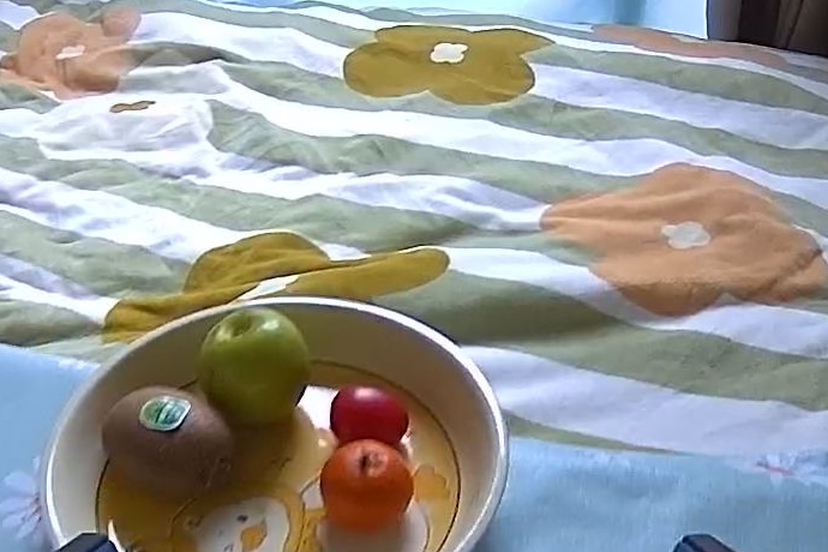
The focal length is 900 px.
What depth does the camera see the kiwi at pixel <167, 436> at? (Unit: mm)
368mm
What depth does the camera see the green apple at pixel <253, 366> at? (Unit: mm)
395mm
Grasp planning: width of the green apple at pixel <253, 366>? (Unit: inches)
2.0in
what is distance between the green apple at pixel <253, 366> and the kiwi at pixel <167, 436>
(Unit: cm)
5.1cm
